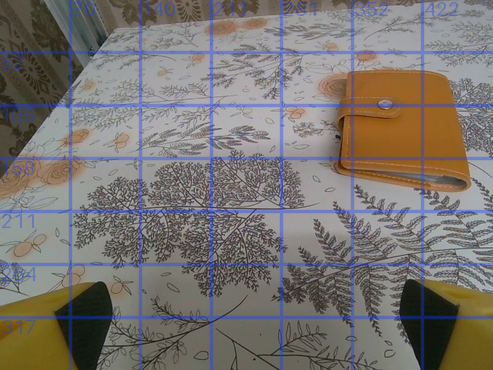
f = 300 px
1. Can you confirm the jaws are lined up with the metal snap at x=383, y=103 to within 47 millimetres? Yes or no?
no
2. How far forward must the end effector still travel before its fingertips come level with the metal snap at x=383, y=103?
137 millimetres
